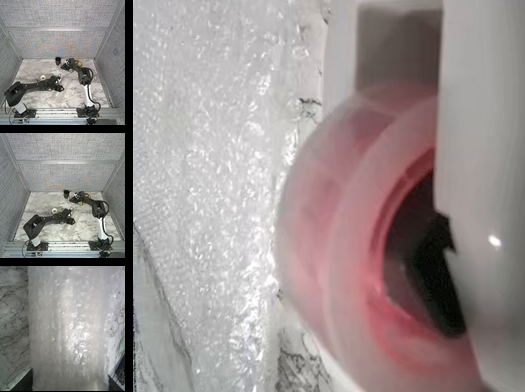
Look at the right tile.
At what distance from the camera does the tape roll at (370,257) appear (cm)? 7.4 centimeters
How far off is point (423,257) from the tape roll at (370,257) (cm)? 0.7 centimeters
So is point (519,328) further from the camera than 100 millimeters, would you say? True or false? false
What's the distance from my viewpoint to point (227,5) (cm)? 28.5 centimeters
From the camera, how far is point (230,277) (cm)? 32.2 centimeters
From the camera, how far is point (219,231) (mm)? 332 millimeters
